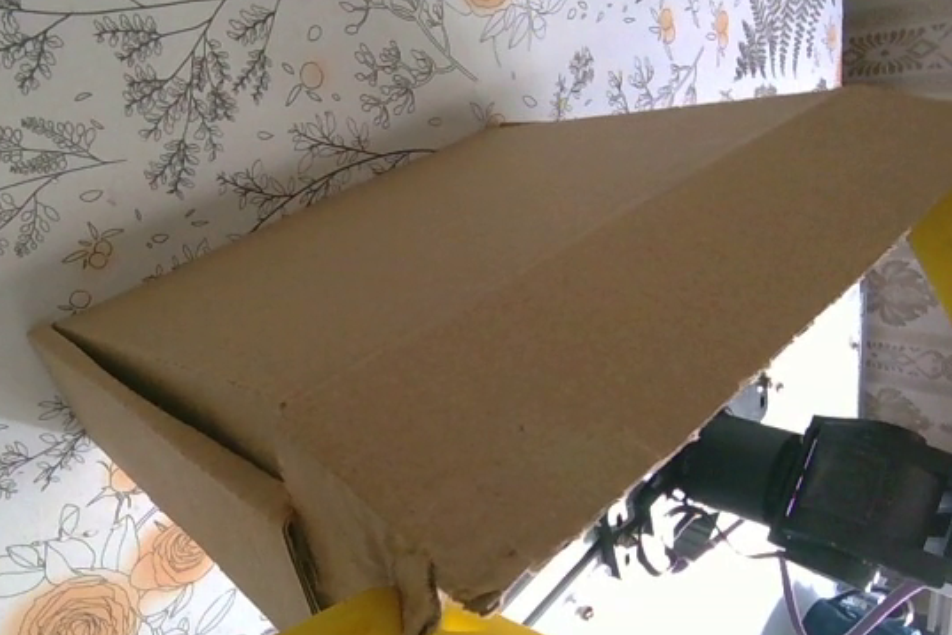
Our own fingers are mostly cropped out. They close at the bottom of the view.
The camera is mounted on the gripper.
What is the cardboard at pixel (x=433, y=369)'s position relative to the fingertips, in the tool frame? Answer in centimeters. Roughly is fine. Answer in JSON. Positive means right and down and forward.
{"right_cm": 0, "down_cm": -3, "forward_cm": 2}

